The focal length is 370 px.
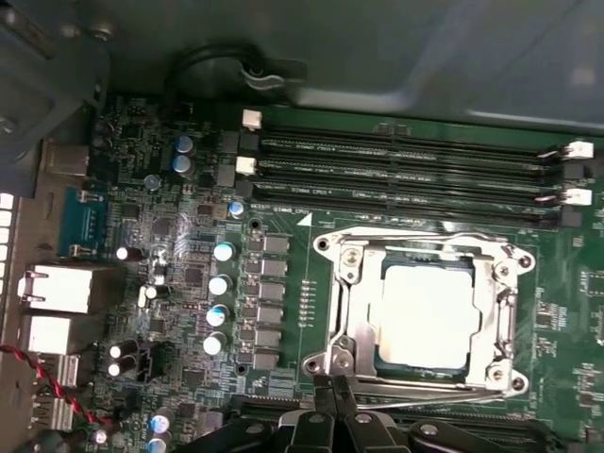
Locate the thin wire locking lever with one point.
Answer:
(425, 401)

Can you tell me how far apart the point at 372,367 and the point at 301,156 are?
0.100 m

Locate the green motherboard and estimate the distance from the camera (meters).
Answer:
[190, 217], 0.173 meters

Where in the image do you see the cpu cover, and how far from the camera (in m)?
(500, 312), 0.165 m

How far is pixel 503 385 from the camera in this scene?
16.5 centimetres

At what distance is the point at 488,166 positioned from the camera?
0.569ft

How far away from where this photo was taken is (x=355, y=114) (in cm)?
17.6

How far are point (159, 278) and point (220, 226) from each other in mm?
37

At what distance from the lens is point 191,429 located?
167 millimetres

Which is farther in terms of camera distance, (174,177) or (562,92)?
(174,177)

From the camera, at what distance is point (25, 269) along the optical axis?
14.2 cm

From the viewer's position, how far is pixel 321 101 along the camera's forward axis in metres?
0.175

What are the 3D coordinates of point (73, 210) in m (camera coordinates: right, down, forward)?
(-0.102, -0.009, 0.164)

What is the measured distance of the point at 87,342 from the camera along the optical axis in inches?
6.18

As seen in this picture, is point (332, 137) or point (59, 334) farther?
point (332, 137)

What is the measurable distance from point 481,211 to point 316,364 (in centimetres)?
10.4

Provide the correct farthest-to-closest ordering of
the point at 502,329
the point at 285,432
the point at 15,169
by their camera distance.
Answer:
the point at 502,329 → the point at 15,169 → the point at 285,432

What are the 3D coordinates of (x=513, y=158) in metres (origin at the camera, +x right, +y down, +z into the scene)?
(0.099, -0.034, 0.173)

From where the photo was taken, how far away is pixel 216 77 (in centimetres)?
15.8
